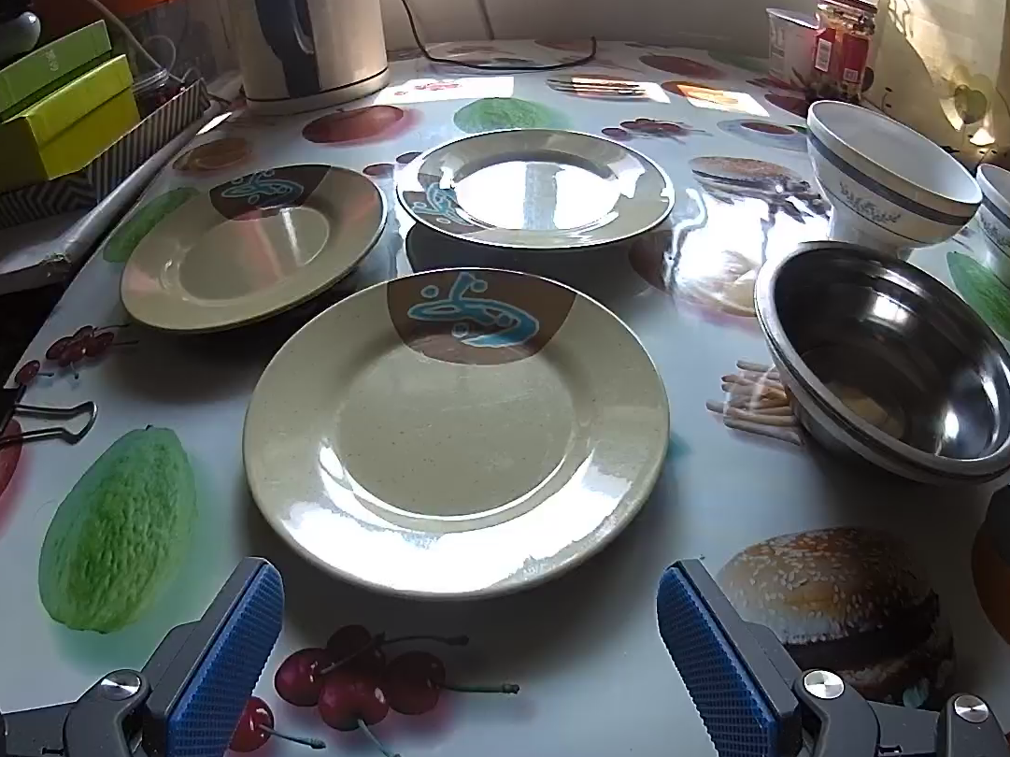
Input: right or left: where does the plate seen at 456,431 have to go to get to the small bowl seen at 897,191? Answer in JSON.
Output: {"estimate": "right"}
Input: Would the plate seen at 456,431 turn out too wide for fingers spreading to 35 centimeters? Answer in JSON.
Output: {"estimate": false}
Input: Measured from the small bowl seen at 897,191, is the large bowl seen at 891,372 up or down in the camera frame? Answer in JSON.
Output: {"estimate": "down"}
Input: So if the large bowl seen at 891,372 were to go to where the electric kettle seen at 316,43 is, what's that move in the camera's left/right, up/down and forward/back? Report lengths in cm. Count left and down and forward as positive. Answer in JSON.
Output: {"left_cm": 31.9, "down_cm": -30.4, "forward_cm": 20.9}
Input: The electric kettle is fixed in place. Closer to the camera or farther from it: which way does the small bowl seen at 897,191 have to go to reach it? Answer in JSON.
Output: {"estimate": "farther"}
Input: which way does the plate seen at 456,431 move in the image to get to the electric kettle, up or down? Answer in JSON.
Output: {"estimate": "up"}
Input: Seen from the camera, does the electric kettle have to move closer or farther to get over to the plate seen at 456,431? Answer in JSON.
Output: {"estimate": "closer"}
